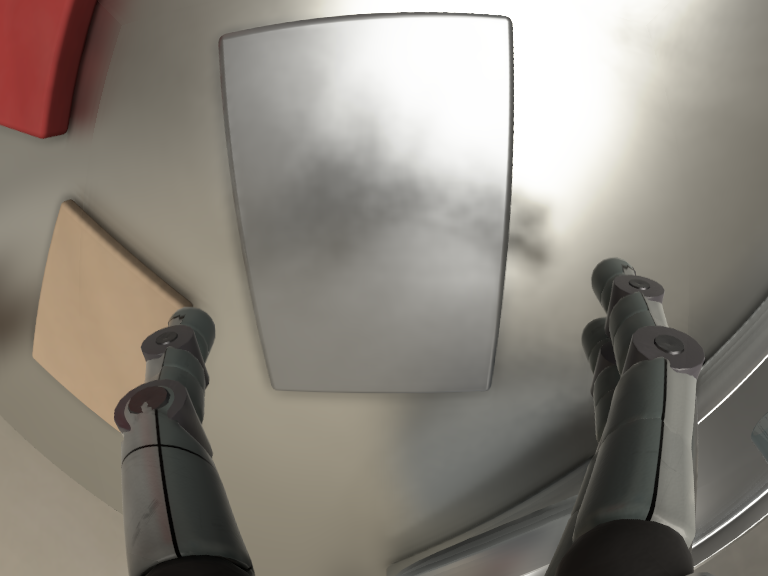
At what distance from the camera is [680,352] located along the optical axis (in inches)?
2.44

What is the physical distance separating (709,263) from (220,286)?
267 millimetres

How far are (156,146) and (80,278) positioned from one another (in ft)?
0.305

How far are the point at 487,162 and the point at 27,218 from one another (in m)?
0.269

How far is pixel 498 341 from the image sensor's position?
0.191 meters

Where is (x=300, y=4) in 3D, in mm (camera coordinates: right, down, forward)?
(-34, -115, 126)

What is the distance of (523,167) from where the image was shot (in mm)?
153

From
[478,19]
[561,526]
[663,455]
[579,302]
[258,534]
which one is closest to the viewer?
[663,455]

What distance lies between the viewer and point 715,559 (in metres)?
2.224

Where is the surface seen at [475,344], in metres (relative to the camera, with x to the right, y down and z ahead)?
(0.044, 0.027, 0.183)

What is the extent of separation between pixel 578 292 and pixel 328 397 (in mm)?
146

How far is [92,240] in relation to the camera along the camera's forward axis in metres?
0.165

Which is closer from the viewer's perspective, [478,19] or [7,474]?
[478,19]

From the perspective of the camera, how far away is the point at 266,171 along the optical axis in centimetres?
15.1

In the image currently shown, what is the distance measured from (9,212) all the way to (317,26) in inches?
9.16

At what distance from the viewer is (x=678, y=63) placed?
12.3 centimetres

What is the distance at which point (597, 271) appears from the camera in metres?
0.115

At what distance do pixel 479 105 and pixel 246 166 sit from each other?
0.319 ft

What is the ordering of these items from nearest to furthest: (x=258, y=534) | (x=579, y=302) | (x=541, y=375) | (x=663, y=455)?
(x=663, y=455), (x=579, y=302), (x=541, y=375), (x=258, y=534)

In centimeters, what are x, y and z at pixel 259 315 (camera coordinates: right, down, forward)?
(-6.0, 1.3, 18.1)

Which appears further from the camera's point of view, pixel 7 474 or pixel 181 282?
pixel 7 474

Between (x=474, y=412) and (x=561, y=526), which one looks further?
(x=474, y=412)

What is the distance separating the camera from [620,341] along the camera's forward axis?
8.0cm
